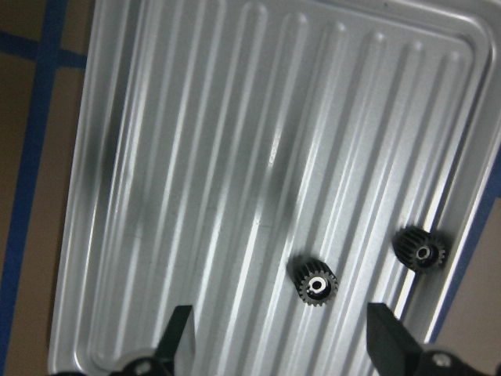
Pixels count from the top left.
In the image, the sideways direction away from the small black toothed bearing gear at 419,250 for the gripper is left.
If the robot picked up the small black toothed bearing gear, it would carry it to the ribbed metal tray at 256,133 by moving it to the left in the frame.
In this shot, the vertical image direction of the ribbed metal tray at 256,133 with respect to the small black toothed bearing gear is up.
